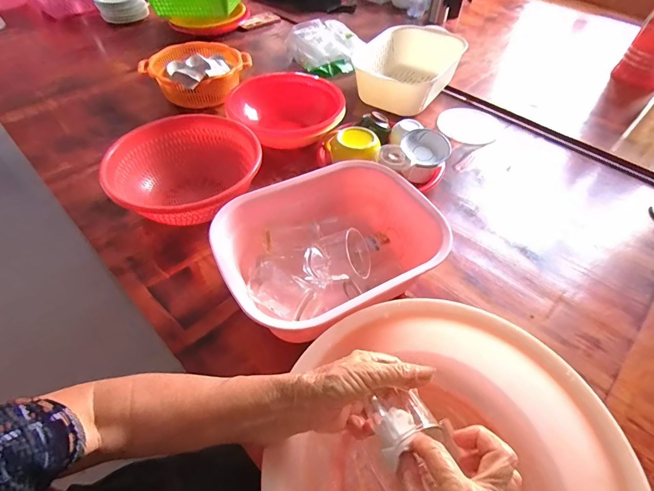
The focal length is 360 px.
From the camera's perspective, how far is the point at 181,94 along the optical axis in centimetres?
85.6

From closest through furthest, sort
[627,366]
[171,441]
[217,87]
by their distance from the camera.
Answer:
[171,441] → [627,366] → [217,87]

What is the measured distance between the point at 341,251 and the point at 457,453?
27.0 centimetres

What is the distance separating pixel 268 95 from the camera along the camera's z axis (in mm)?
809

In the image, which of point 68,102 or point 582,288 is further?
point 68,102

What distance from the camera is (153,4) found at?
1134 mm

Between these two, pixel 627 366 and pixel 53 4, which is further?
pixel 53 4

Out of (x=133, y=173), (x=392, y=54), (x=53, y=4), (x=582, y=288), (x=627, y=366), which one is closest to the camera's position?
(x=627, y=366)

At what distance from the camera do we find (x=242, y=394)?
31.4 cm

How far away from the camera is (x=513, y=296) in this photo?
1.835 feet

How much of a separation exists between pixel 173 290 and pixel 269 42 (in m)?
1.028

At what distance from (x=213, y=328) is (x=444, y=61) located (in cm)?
87.1

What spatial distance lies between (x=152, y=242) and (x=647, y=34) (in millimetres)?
1301

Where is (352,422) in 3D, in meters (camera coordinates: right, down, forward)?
(0.024, 0.170, 0.343)

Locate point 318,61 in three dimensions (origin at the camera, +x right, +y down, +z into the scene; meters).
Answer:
(-0.025, -0.518, 1.009)

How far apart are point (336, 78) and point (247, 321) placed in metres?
0.775

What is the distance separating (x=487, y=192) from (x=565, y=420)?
0.451 m

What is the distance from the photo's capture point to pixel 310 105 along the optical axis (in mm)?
813

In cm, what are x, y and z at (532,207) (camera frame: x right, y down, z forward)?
(40.2, -7.4, 70.2)

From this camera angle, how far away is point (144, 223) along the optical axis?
644 mm

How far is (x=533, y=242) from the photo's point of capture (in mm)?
638

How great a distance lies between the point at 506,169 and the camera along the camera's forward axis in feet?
2.519

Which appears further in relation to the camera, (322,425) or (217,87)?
(217,87)
